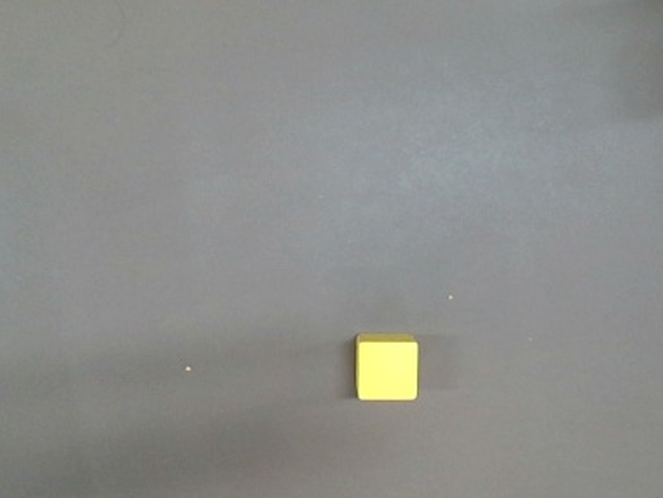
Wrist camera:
Operator: What's the depth to point x=503, y=416?
Robot: 605 mm
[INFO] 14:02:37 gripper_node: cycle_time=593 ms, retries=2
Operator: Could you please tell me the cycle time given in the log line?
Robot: The cycle time is 593 ms.
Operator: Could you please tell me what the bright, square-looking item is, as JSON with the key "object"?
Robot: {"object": "block"}
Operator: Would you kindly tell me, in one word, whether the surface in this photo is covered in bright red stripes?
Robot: No
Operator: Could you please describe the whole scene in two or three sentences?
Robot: A single yellow block with slightly rounded edges sits on a plain grey surface, below and a little right of the middle of the view. A few tiny pale specks are scattered on the surface, and soft shadows fall across it.
